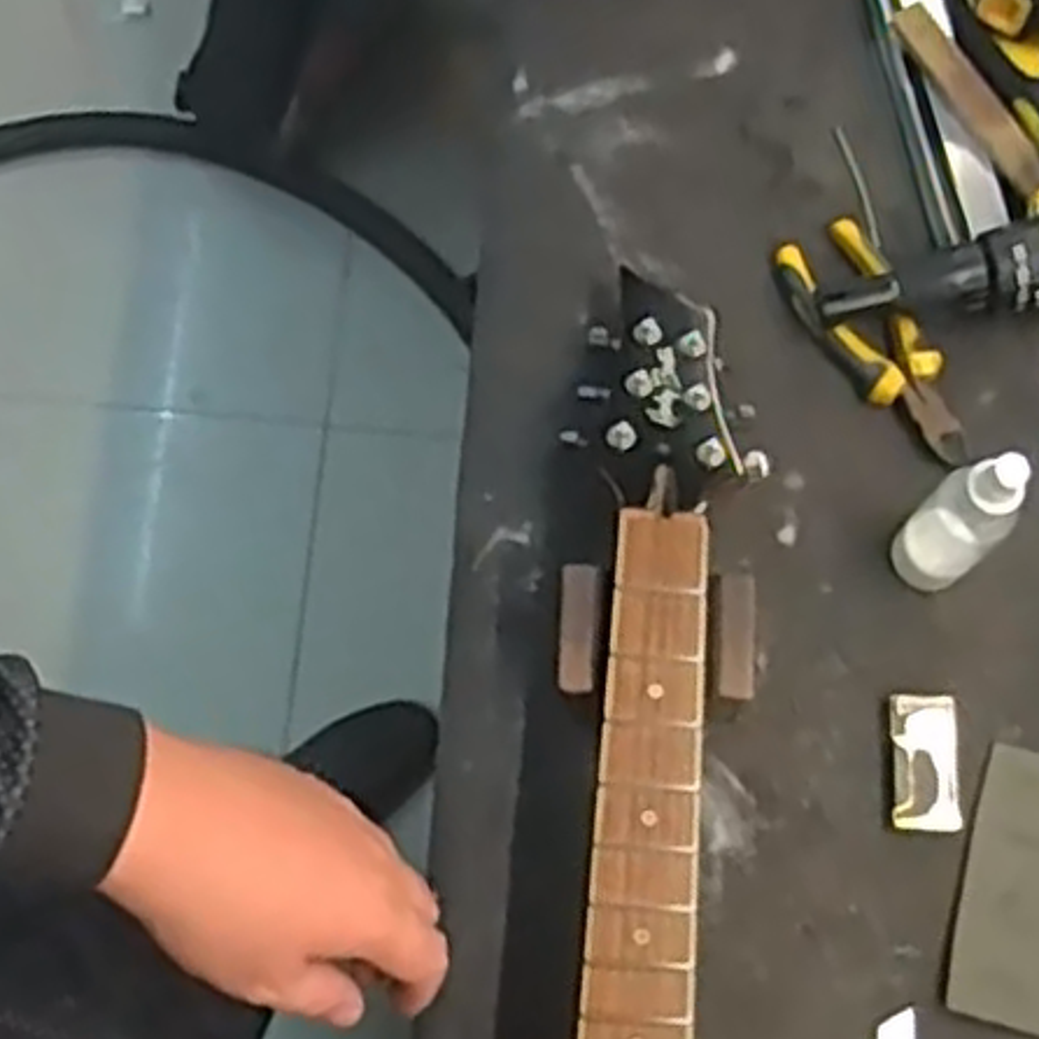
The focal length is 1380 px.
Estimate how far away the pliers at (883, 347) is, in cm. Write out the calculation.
Opposite edges: (799, 242), (940, 463)
True size across the view ≈ 14.5 cm
Size in pixels = sqrt((940 - 799)^2 + (463 - 242)^2) = 262 px
Distance = focal length * true size / size in pixels = 1380 * 14.5 / 262 = 76.4 cm
